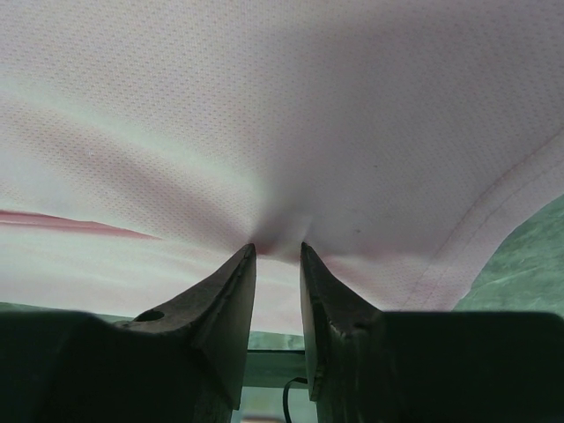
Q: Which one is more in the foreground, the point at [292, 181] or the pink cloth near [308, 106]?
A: The pink cloth near [308, 106].
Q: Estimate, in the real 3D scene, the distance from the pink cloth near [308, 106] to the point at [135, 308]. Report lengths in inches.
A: 7.8 in.
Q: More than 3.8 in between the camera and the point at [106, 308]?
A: Yes.
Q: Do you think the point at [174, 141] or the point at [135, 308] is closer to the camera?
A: The point at [174, 141].
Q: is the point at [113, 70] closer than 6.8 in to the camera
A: Yes.
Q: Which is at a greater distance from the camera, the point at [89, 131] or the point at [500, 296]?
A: The point at [500, 296].
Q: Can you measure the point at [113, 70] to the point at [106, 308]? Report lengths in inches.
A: 7.6 in.
